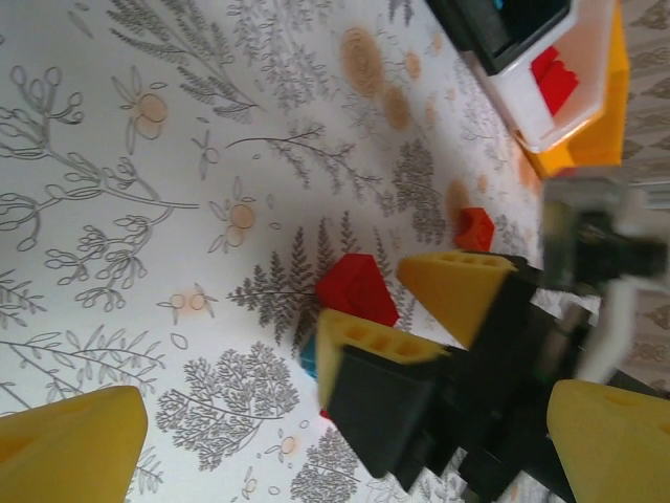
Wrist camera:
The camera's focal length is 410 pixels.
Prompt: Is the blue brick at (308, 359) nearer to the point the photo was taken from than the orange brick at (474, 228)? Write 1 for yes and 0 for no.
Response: 1

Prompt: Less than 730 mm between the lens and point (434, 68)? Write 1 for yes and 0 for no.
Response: 1

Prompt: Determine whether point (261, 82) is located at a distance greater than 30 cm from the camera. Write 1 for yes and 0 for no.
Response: 0

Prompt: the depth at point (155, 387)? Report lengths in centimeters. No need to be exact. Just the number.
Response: 16

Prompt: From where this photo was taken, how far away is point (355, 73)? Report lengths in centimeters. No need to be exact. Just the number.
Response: 24

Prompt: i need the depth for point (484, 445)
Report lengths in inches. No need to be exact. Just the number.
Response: 5

